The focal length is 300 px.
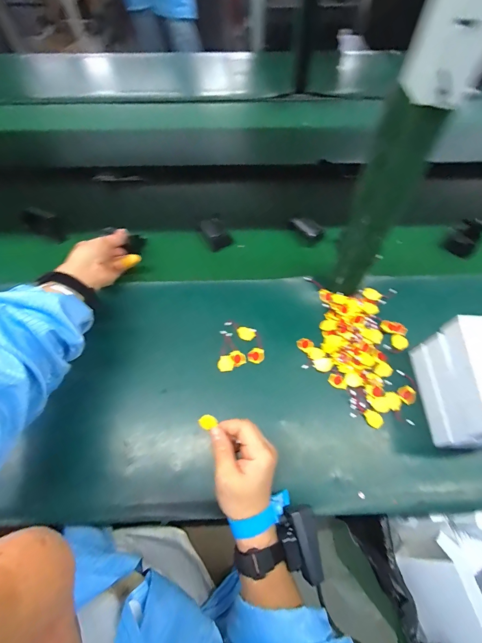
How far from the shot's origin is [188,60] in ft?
3.504

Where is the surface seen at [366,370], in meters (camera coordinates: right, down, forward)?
(0.191, 0.075, 0.437)

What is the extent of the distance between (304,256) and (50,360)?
458mm

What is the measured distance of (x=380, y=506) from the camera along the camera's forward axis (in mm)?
361

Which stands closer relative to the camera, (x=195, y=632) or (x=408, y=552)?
(x=195, y=632)

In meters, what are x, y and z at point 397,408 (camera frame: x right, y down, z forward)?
(0.229, 0.127, 0.418)

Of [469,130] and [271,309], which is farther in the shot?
[469,130]

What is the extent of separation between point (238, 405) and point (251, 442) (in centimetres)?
11.5

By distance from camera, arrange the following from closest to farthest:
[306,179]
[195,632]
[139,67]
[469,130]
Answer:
1. [195,632]
2. [306,179]
3. [469,130]
4. [139,67]

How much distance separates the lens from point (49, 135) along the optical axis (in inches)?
31.03

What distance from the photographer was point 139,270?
56.0 centimetres

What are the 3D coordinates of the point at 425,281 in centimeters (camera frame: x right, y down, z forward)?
(33.2, -7.0, 51.2)

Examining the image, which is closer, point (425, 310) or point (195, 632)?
point (195, 632)

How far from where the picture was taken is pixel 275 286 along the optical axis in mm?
507

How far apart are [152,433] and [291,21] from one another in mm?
1264

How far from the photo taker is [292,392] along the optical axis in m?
0.449

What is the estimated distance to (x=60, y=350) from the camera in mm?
401

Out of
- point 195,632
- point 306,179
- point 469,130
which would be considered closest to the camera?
point 195,632

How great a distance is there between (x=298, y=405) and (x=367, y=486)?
0.435 feet

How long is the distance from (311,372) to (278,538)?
0.214 metres

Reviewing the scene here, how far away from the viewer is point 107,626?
243 mm

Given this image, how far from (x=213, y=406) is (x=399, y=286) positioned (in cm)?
37.8

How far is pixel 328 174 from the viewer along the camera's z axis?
65.2 cm
